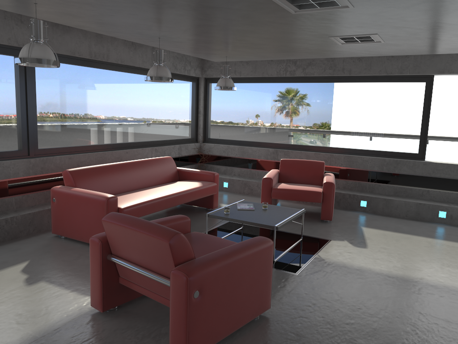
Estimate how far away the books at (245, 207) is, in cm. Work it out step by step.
Edges: (236, 206), (254, 206)
True size ≈ 23.6 cm
Size in pixels = 254 - 236 = 18 px
Focal length ≈ 400 px
Depth = focal length × true size / size in pixels = 400 × 23.6 / 18 = 524.4 cm
